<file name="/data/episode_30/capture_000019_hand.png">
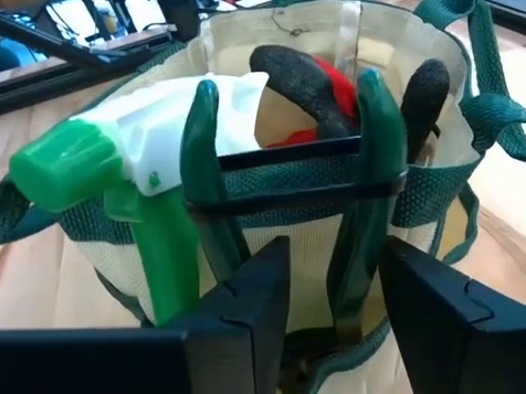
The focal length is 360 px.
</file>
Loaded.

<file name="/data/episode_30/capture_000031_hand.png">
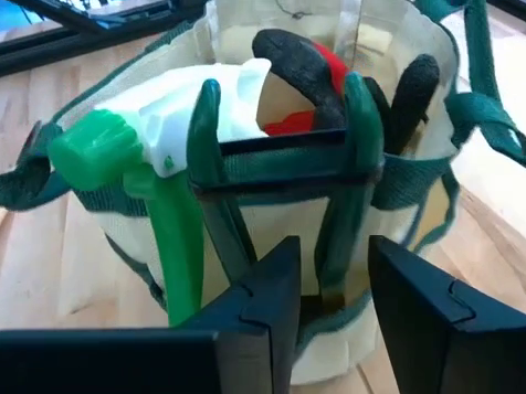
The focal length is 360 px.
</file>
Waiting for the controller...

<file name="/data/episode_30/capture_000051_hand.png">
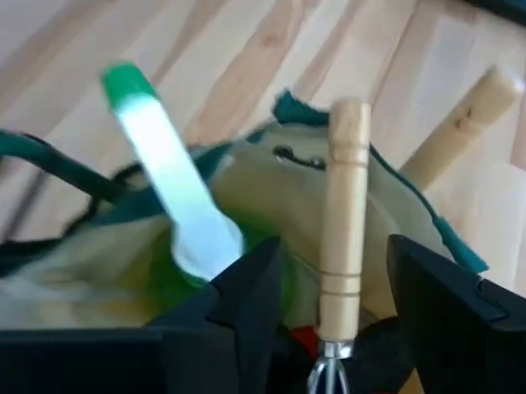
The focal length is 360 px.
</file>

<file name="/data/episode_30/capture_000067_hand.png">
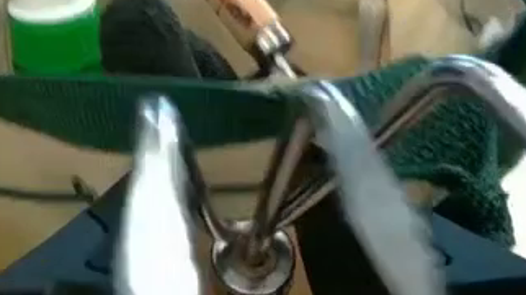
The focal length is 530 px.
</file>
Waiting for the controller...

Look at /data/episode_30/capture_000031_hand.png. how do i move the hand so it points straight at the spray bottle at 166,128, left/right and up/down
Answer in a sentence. I'd say 4.6 cm to the left and 3.9 cm up.
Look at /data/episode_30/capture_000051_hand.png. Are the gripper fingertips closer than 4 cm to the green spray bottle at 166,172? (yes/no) no
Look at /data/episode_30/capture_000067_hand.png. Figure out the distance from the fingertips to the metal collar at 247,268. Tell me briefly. 2.5 cm in a straight line.
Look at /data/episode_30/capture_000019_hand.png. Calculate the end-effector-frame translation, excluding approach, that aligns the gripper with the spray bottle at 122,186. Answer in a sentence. Jog 5.0 cm to the left and 3.0 cm up.
